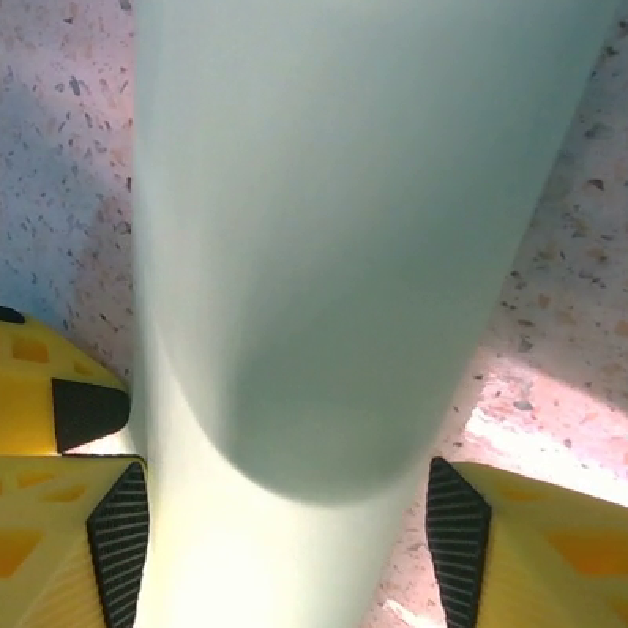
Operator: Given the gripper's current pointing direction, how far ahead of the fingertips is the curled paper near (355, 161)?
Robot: about 29 mm
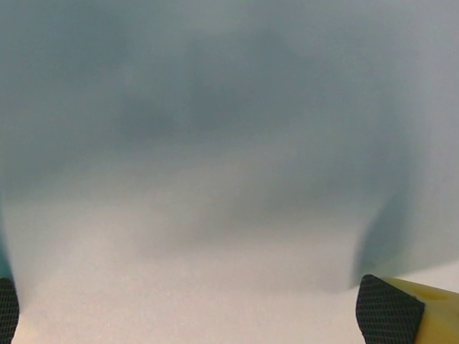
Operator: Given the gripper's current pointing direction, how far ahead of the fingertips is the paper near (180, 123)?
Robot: about 12 mm
